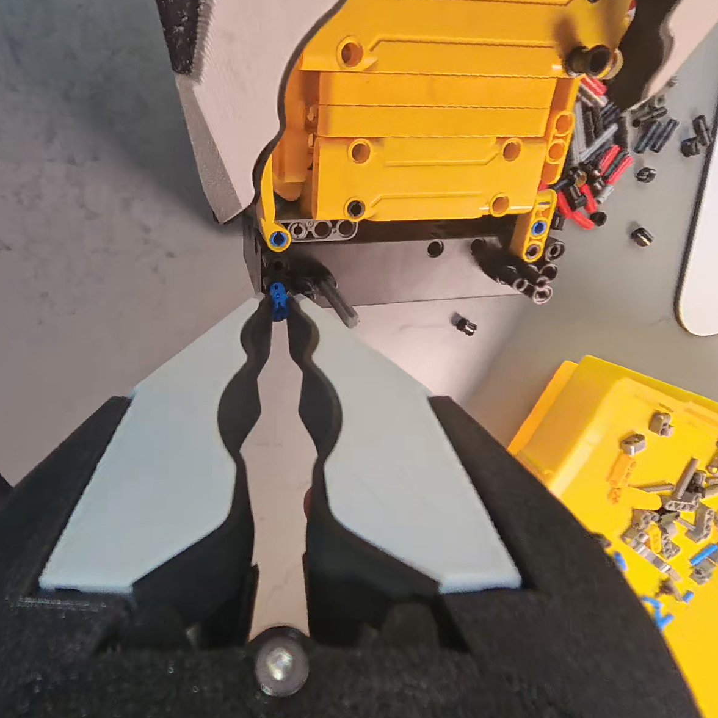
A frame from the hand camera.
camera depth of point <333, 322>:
119 mm
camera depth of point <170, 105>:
186 mm
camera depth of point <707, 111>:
286 mm
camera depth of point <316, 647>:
54 mm
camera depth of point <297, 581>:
306 mm
